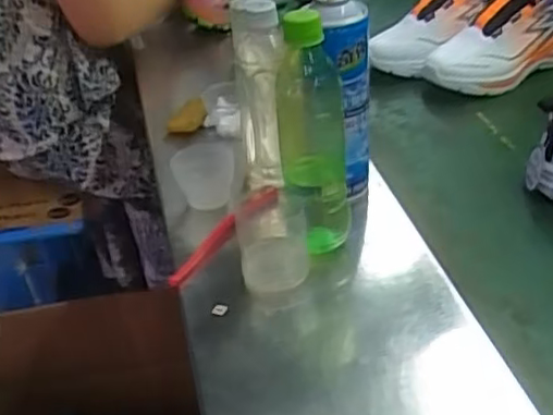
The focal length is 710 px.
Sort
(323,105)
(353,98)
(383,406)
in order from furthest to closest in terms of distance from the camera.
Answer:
1. (353,98)
2. (323,105)
3. (383,406)

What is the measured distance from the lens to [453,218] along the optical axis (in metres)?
0.72

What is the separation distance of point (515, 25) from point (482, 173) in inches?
10.81

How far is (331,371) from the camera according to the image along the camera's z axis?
0.55 meters

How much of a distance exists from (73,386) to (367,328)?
2.289ft

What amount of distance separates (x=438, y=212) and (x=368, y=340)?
218 millimetres

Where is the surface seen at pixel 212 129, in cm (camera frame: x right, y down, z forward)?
(-7.5, -9.0, 87.7)

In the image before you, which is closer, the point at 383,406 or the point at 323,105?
the point at 383,406

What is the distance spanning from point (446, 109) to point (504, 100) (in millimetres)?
87

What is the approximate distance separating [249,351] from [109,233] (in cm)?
92.9

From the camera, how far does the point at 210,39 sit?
116.3 cm

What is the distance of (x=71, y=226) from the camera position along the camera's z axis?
106.3cm

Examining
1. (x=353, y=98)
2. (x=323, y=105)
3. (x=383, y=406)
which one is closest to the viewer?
(x=383, y=406)

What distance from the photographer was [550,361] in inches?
22.15

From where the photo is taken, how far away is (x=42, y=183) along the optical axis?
1.15 meters

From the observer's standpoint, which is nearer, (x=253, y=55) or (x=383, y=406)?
(x=383, y=406)

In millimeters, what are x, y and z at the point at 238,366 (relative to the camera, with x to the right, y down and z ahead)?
(-31, 131, 570)

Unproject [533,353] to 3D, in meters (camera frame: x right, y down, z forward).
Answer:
(0.215, 0.121, 0.568)

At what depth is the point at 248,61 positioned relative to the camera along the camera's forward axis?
70.5 centimetres

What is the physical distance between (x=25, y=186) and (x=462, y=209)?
724 mm

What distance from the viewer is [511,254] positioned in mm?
670

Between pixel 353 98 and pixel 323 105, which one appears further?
pixel 353 98

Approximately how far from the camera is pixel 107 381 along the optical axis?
1.12 meters
